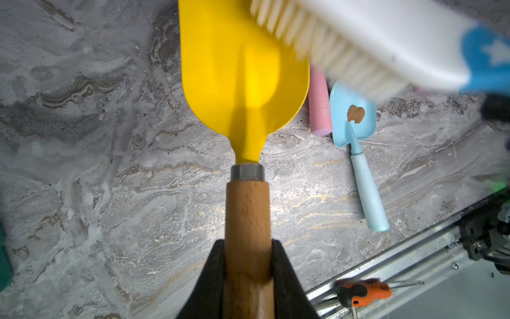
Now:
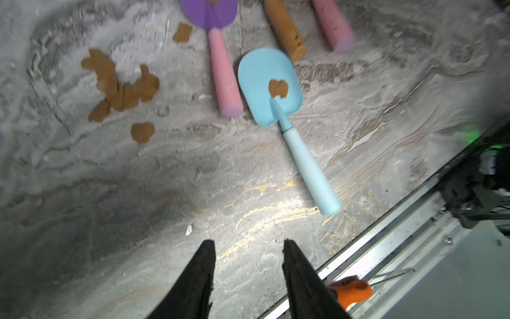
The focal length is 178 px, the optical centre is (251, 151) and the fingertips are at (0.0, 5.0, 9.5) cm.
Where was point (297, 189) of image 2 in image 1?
[350, 203]
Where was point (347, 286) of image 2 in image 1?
[372, 285]
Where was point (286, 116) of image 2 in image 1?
[357, 140]
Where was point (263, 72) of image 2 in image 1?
[347, 97]
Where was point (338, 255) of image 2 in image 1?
[369, 260]
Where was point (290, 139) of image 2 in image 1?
[359, 162]
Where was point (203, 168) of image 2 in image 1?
[280, 172]
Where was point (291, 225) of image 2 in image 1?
[339, 231]
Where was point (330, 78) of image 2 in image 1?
[399, 112]
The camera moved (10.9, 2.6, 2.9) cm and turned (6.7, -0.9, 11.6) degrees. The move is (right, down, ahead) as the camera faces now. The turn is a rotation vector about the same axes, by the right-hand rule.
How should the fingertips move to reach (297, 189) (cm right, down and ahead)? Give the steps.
Match in image 1: (350, 203)
Lens distortion: small
Corrected for the turn = (350, 203) rotated by (-6.7, 0.9, -11.6) degrees = (368, 204)
Disparity in x = 368 - 297 = 71 px
Pixels from centre = 368 - 251 = 117 px
Depth = (focal length · move right - pixels from centre · move ahead) / disparity = (178 · 10.9 - 117 · 2.9) / 71 = (1940.2 - 339.3) / 71 = 1600.9 / 71 = 22.5 cm
Right of the camera ≈ 5.8 cm
Down from the camera ≈ 4.5 cm
Offset = (right, down, depth) - fingertips = (5.8, 4.5, 22.5) - (0.0, 5.0, 9.5) = (5.8, -0.5, 13.0) cm
Between the fingers? no
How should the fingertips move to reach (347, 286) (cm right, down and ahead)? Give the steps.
Match in image 1: (372, 285)
Lens distortion: small
Corrected for the turn = (372, 285) rotated by (-6.7, 0.9, -11.6) degrees = (417, 291)
Disparity in x = 417 - 347 = 70 px
Pixels from centre = 417 - 251 = 166 px
Depth = (focal length · move right - pixels from centre · move ahead) / disparity = (178 · 10.9 - 166 · 2.9) / 70 = (1940.2 - 481.4) / 70 = 1458.8 / 70 = 20.8 cm
Right of the camera ≈ 11.2 cm
Down from the camera ≈ 14.7 cm
Offset = (right, down, depth) - fingertips = (11.2, 14.7, 20.8) - (0.0, 5.0, 9.5) = (11.2, 9.7, 11.3) cm
Between the fingers? no
